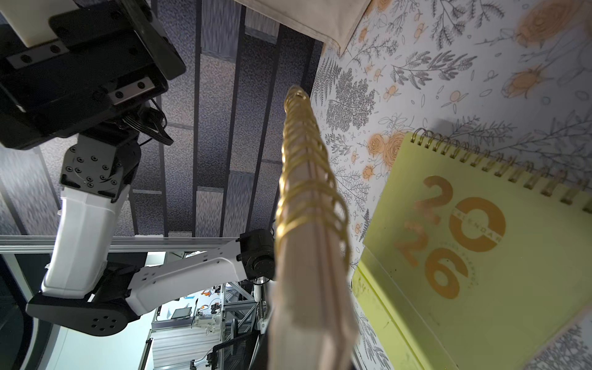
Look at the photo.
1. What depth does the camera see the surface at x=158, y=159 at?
22.7 inches or so.
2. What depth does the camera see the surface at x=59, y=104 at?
6.5 inches or so.
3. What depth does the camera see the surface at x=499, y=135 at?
6.5 inches or so.
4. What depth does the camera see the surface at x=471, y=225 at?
6.2 inches or so.
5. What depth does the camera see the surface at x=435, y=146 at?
7.3 inches or so.
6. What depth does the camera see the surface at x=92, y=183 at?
10.1 inches or so.
